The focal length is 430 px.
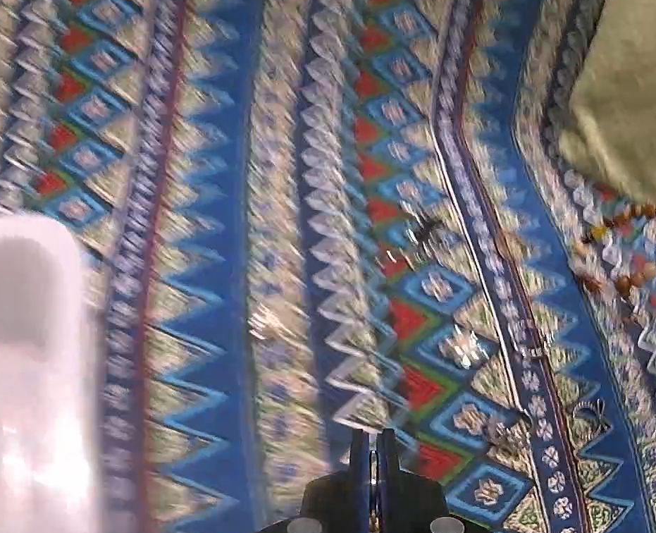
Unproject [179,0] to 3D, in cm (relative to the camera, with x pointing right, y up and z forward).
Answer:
(-10.0, 18.0, 23.8)

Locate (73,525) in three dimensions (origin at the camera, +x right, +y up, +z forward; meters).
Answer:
(-0.074, -0.068, 0.090)

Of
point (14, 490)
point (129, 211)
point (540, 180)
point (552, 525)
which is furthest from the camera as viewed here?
point (540, 180)

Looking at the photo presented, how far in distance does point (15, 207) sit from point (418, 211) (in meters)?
0.251

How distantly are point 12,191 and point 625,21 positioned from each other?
0.449m

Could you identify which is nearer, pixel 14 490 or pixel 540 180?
pixel 14 490

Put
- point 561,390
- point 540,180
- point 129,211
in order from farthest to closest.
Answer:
point 540,180 > point 129,211 > point 561,390

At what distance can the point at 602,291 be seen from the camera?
0.250 m

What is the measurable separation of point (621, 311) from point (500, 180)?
12.6 cm

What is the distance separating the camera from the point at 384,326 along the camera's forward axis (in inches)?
8.38

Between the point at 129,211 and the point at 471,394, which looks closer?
the point at 471,394

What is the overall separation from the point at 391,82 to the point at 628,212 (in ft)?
0.736

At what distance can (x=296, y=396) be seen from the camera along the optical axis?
187mm

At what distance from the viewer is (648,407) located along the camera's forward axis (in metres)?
0.204

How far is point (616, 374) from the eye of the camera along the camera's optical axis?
0.215 meters

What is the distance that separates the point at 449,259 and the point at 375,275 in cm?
4.8

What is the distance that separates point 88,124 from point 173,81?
0.204 ft

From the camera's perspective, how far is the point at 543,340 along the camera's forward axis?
0.221m

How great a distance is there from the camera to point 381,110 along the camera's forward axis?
0.976ft

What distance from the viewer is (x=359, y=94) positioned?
29.1 centimetres

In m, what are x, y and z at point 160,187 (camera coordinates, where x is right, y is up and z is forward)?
(-0.100, 0.050, 0.245)

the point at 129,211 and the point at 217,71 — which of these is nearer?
the point at 129,211

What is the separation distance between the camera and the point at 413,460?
0.175m
